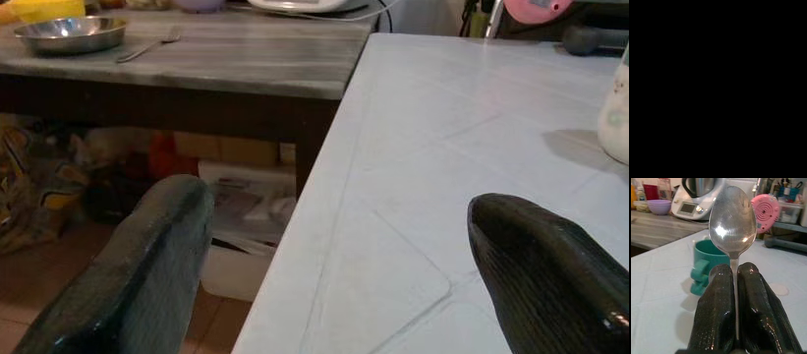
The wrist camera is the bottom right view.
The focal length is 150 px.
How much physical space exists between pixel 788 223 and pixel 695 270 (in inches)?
21.18

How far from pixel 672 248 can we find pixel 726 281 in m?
0.44

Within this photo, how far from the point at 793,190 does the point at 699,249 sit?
68.0 cm

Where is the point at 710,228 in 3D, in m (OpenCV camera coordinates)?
(-0.007, -0.032, 0.127)

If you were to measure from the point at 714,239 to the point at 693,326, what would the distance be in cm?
8.1

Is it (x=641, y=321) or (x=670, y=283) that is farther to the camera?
(x=670, y=283)

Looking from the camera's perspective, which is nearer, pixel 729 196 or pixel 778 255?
pixel 729 196

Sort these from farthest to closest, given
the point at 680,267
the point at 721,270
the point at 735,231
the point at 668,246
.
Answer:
the point at 668,246, the point at 680,267, the point at 735,231, the point at 721,270

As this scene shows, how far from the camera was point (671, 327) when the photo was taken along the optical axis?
0.22m

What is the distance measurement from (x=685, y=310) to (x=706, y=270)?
0.252 ft

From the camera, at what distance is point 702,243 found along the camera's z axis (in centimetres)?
26.4

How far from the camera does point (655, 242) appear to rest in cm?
51.8

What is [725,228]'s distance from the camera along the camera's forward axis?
12.0 centimetres

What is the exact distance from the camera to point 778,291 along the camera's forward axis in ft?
1.04

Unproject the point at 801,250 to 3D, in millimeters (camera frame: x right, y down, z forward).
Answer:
(294, -55, 518)

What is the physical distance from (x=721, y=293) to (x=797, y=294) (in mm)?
303

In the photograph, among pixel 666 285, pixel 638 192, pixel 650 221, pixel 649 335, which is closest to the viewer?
pixel 649 335

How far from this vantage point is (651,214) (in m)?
0.96

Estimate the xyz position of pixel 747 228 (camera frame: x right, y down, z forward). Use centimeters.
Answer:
(2.2, -3.0, 11.8)

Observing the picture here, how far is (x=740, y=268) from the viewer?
9.6 centimetres

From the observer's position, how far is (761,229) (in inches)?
23.18

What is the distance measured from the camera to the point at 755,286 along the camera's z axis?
0.225 ft

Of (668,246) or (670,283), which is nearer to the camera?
(670,283)
